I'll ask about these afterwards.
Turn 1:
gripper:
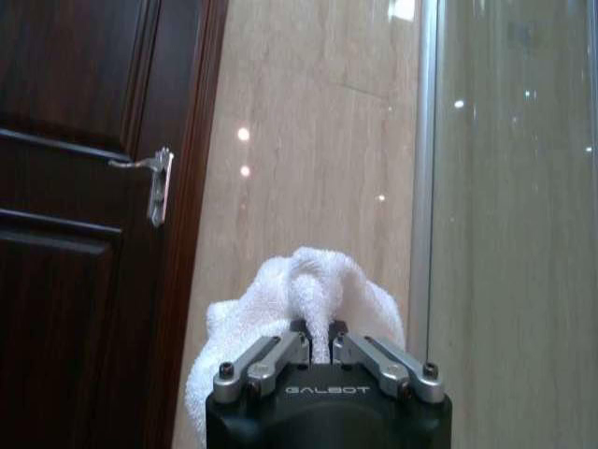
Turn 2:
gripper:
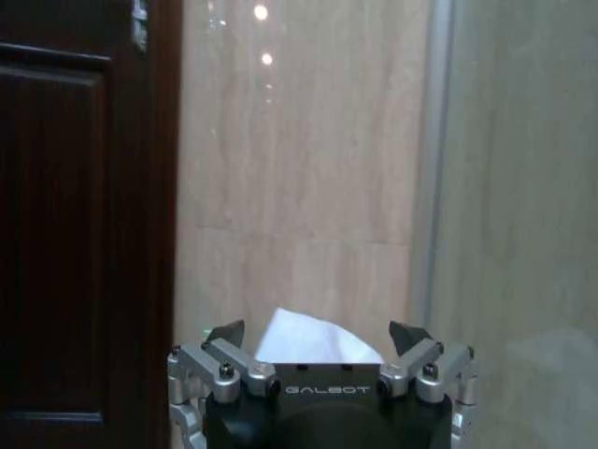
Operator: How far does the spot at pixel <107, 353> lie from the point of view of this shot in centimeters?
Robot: 72.9 centimetres
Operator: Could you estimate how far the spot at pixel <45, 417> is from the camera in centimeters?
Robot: 72.3 centimetres
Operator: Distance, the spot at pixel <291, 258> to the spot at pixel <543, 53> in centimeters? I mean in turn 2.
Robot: 47.8 centimetres
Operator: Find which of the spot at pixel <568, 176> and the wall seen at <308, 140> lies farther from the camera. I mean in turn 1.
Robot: the wall seen at <308, 140>
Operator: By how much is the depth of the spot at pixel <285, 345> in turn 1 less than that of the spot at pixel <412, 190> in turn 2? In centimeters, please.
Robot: 52.6 centimetres
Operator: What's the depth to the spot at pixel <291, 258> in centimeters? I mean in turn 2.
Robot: 65.4 centimetres
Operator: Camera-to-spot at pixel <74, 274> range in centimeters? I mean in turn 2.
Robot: 70.9 centimetres
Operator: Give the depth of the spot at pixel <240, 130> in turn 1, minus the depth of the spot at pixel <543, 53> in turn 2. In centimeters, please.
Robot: 31.1 centimetres
